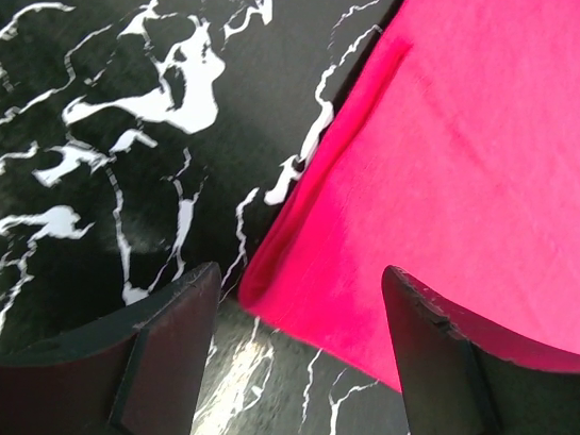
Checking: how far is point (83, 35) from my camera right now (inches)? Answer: 5.1in
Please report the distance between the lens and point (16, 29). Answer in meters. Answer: 0.120m
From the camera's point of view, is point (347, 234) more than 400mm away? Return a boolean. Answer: False
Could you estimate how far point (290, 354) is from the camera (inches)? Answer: 6.8in
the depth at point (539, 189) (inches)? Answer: 10.9in
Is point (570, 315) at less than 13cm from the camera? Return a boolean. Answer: False
